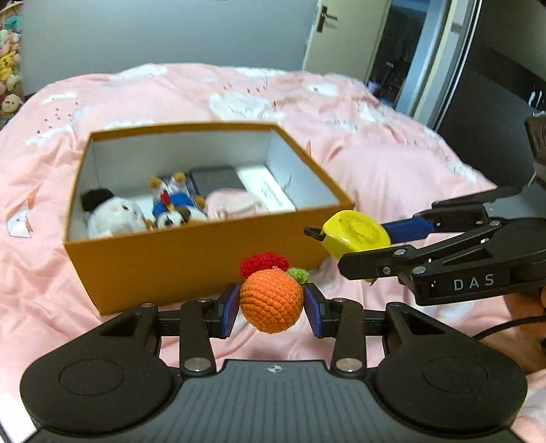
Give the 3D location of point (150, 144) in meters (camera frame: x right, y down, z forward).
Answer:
(-0.184, -0.117, 0.343)

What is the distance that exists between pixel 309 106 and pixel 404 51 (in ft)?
13.384

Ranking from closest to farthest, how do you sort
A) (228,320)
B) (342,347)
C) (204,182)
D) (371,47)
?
(342,347), (228,320), (204,182), (371,47)

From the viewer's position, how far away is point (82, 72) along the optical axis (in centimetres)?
127.7

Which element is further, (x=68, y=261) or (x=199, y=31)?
(x=199, y=31)

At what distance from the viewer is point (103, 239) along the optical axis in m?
0.170

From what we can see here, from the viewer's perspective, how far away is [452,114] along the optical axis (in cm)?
157.9

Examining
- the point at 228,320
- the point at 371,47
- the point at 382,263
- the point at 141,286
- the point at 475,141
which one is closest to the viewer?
the point at 228,320

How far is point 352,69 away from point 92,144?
2.544 m

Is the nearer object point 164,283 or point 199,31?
point 164,283

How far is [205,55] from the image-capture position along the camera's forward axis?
1.663m

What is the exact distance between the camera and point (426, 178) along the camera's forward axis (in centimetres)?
35.2

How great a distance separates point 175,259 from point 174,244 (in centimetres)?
2.0

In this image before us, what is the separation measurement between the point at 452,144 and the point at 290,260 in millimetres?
2072

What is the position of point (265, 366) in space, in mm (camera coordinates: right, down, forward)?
(-2, 38, 60)

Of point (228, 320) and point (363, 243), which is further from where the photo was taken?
point (363, 243)

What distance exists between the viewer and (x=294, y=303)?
0.143 m

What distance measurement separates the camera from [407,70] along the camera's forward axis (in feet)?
10.966

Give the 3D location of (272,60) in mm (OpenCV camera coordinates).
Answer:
(-7, -1377, 1898)

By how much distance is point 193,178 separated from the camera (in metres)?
0.390

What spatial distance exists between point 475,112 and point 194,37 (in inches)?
86.12

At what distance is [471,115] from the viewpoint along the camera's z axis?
1.399m

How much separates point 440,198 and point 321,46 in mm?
2149
